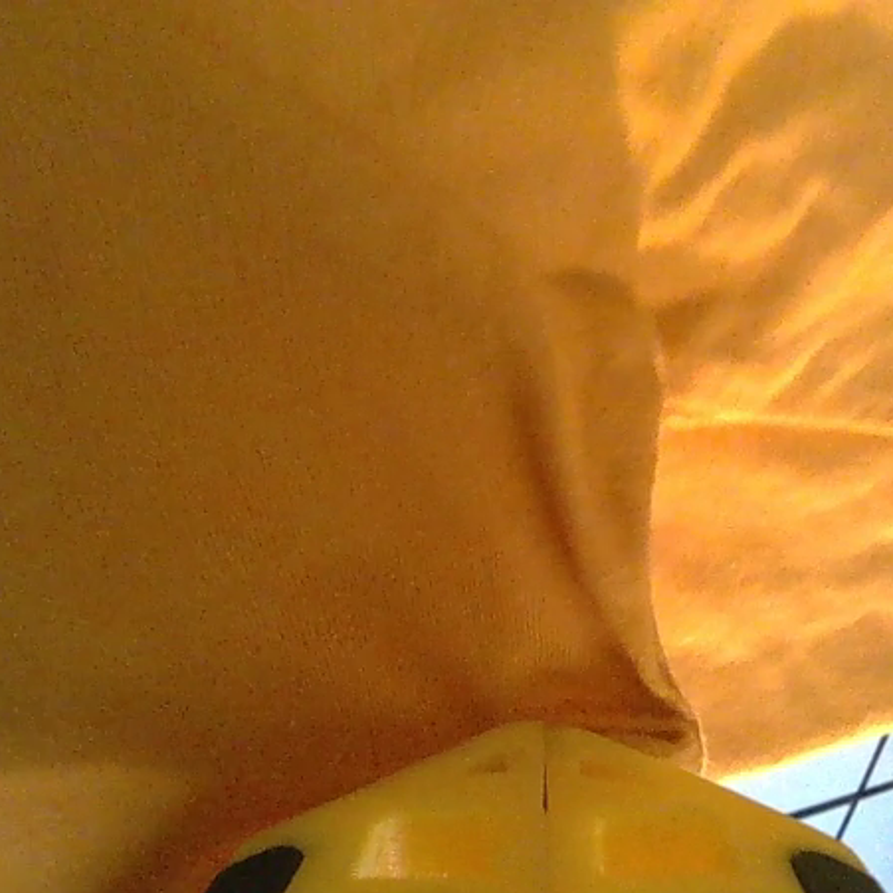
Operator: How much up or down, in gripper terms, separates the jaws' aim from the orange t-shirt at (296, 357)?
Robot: Up: 4.8 cm
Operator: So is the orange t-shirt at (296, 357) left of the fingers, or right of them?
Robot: Left
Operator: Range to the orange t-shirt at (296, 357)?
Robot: ~8.1 cm
